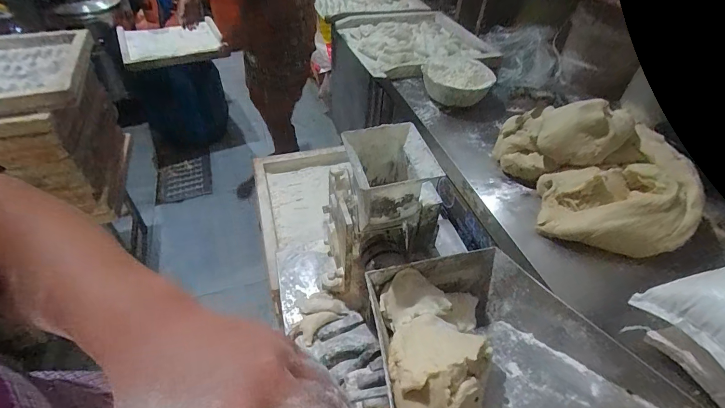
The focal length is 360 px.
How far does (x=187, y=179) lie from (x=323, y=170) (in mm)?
1239

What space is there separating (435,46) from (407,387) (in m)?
1.363

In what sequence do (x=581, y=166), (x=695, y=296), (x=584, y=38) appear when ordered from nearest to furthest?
(x=695, y=296) < (x=581, y=166) < (x=584, y=38)

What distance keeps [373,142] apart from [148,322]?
1.369ft

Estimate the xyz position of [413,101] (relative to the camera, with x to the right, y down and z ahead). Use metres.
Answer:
(0.155, -0.312, 1.085)

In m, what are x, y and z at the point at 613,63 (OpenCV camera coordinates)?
(0.778, -0.433, 1.102)

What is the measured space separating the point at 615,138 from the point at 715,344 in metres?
0.366

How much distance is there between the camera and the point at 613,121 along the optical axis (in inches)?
26.90

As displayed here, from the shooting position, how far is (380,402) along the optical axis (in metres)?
0.421

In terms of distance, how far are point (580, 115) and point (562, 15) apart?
586mm

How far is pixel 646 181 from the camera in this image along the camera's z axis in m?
0.682

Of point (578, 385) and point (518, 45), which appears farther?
point (518, 45)

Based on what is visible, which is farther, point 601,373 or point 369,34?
point 369,34

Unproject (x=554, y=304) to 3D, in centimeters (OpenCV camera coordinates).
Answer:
(23.5, 12.3, 43.9)

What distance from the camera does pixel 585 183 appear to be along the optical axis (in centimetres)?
67.8

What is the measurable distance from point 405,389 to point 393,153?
354 millimetres

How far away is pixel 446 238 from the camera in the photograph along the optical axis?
0.901 metres

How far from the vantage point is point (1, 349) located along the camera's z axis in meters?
0.218

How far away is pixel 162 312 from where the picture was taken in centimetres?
20.9

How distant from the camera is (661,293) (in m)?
0.522

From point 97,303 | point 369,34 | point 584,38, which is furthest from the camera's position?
point 369,34

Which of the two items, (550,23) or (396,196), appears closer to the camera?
(396,196)

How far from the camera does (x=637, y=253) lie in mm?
648
